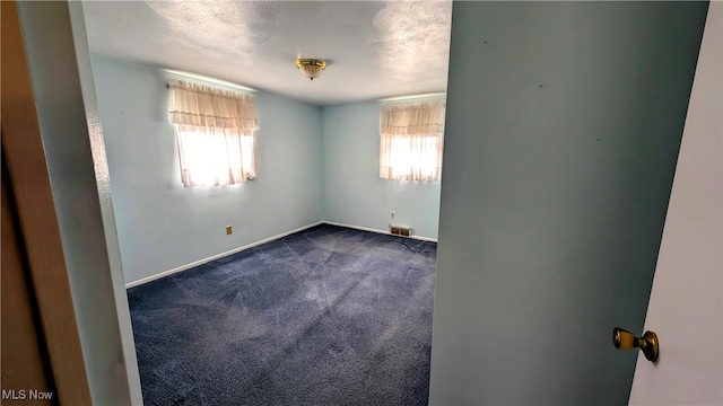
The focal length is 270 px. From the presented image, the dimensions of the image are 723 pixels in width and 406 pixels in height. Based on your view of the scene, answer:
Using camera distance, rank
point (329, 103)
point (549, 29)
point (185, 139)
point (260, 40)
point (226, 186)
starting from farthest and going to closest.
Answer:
point (329, 103)
point (226, 186)
point (185, 139)
point (260, 40)
point (549, 29)

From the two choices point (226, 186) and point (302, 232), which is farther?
point (302, 232)

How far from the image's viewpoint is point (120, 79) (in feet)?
7.86

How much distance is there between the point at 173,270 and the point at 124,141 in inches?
53.7

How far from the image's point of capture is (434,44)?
1.97 m

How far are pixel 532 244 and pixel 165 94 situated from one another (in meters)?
3.28

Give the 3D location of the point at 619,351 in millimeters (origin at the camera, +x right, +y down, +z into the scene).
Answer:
(783, 451, 833)

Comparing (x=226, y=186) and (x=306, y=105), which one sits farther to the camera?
(x=306, y=105)

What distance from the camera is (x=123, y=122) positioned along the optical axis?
2.45m

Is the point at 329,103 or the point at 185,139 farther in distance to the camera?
the point at 329,103

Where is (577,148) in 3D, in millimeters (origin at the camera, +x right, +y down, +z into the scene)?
(619, -157, 786)

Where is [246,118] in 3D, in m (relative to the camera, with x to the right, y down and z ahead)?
(-1.40, -1.03, 3.36)

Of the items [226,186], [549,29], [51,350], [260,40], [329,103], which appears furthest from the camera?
[329,103]

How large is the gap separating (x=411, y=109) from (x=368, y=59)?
1.65 metres

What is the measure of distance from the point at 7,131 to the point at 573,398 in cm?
143

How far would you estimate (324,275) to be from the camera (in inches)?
115

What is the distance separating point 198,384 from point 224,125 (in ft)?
8.38

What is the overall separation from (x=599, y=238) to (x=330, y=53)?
2088 mm

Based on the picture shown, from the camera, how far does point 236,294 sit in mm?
2525

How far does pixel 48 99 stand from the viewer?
0.32 meters

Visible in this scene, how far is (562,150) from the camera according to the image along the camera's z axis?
0.80 metres

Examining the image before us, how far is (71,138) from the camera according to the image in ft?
1.11

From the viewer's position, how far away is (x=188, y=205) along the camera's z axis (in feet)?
9.86
